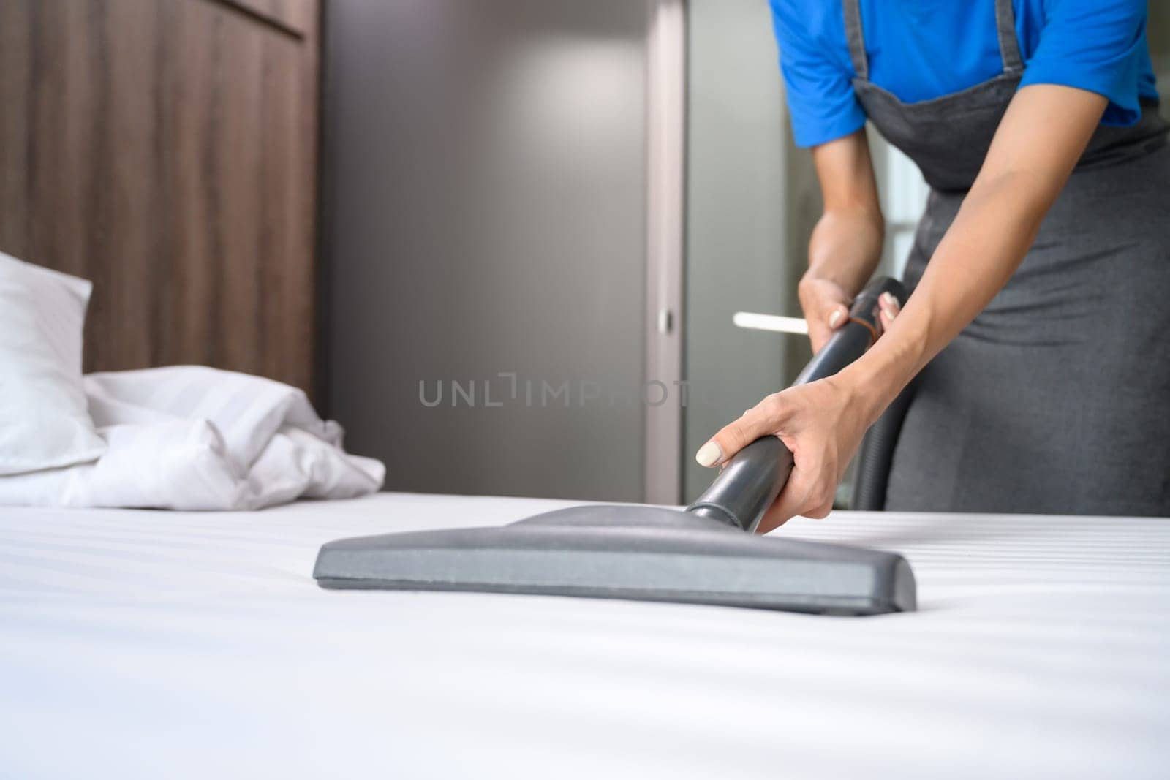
<question>What length does the vacuum cleaner at 655,539 have?
Options: 33.0 centimeters | 20.2 centimeters</question>
<answer>33.0 centimeters</answer>
<question>Tell me the distance from the viewpoint to the vacuum cleaner at 655,539.
Options: 157.9 centimeters | 40.9 centimeters | 80.4 centimeters | 20.9 centimeters</question>
<answer>80.4 centimeters</answer>
